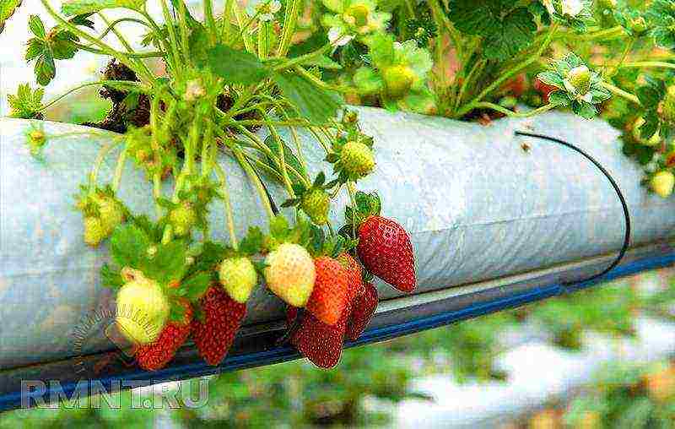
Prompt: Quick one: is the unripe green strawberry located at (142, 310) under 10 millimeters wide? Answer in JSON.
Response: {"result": false}

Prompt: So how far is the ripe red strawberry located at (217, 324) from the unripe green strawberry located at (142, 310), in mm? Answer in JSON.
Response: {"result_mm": 57}

